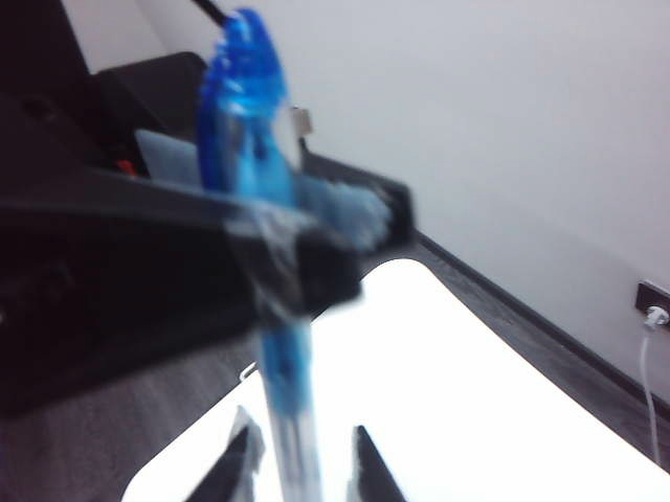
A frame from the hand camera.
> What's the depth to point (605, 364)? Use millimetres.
1079
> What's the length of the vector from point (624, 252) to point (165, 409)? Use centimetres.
126.1
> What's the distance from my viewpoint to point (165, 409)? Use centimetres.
142.0
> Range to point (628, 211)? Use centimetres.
75.1
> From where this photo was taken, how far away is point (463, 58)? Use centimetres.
85.4
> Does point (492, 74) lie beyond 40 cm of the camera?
Yes.
